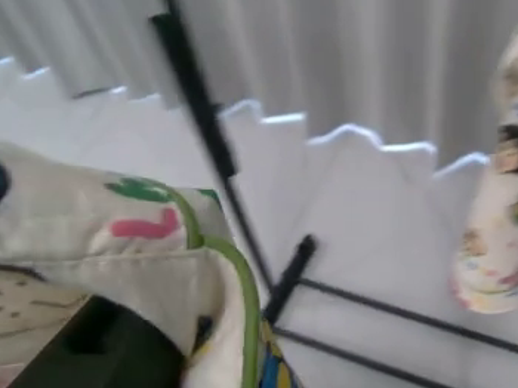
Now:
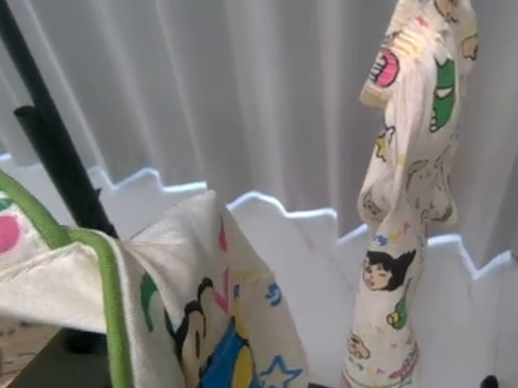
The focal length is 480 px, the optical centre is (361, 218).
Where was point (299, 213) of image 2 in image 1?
[395, 147]
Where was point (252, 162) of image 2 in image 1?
[349, 94]
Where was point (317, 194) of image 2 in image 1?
[414, 128]
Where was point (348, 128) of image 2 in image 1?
[453, 54]
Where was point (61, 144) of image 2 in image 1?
[189, 54]
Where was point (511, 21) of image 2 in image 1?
out of view
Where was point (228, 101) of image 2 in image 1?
[330, 28]
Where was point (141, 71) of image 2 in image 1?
out of view
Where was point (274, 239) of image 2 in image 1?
[370, 171]
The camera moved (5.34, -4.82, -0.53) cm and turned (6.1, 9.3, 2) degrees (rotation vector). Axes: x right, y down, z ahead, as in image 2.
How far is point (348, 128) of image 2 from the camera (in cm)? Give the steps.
In image 1: (453, 54)
Lens distortion: small
Without the rotation = (453, 54) rotated by (-6.1, -9.3, -2) degrees = (368, 110)
Parallax in x = 368 - 348 = 20 px
Pixels from centre = 368 - 361 = 7 px
Depth = (focal length × move right - pixels from centre × move ahead) / parallax = (480 × 5.34 - 7 × (-0.53)) / 20 = (2563.2 - (-3.71)) / 20 = 2566.91 / 20 = 128.3 cm
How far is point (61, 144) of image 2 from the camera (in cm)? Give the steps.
In image 1: (189, 54)
Lens distortion: small
Without the rotation = (189, 54) rotated by (-6.1, -9.3, -2) degrees = (97, 107)
Parallax in y = 107 - 144 = -37 px
Pixels from centre = 107 - 218 = -111 px
Depth = (focal length × move down - pixels from centre × move ahead) / parallax = (480 × (-4.82) - (-111) × (-0.53)) / (-37) = (-2313.6 - 58.83) / (-37) = -2372.43 / (-37) = 64.1 cm
